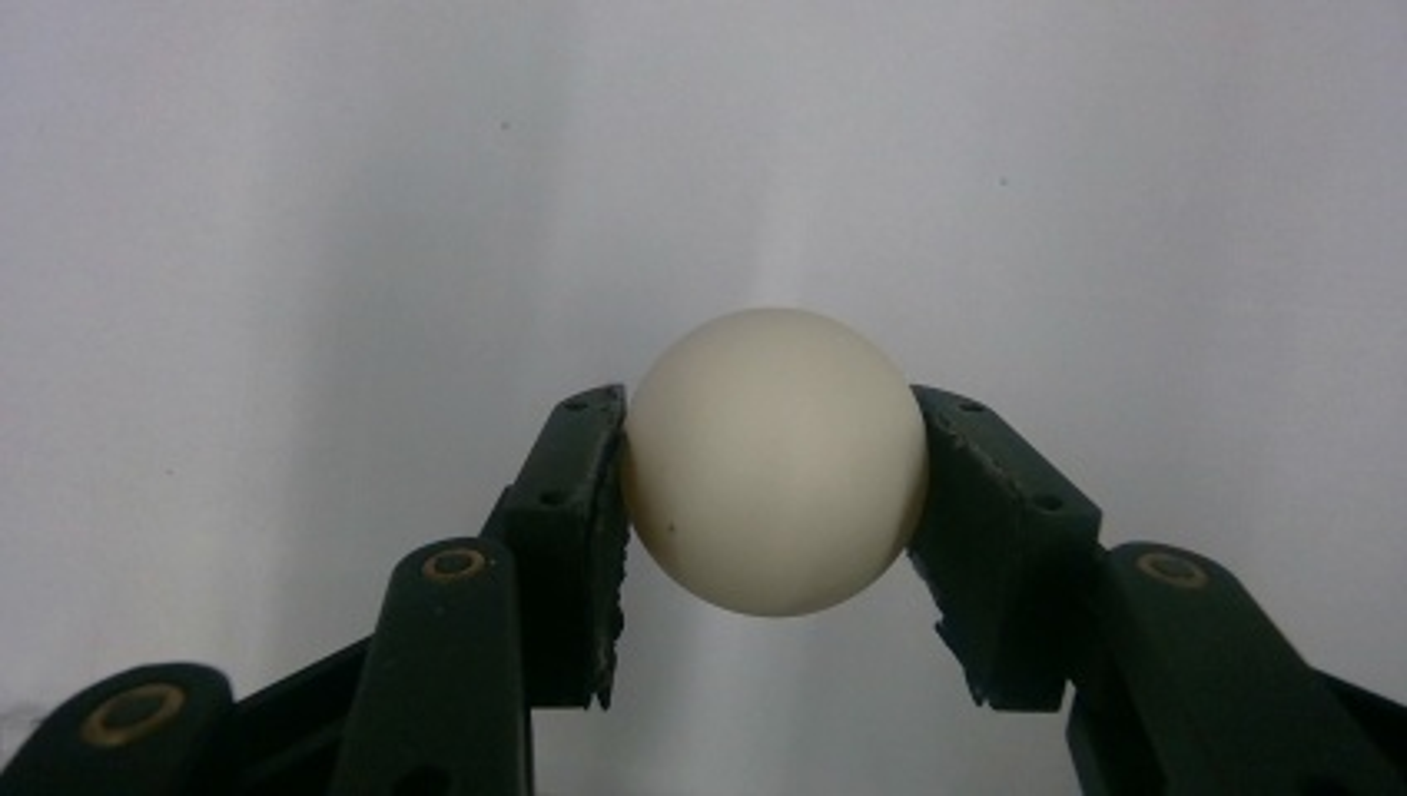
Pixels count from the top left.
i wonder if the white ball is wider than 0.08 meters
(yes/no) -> No
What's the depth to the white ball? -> 0.074 meters
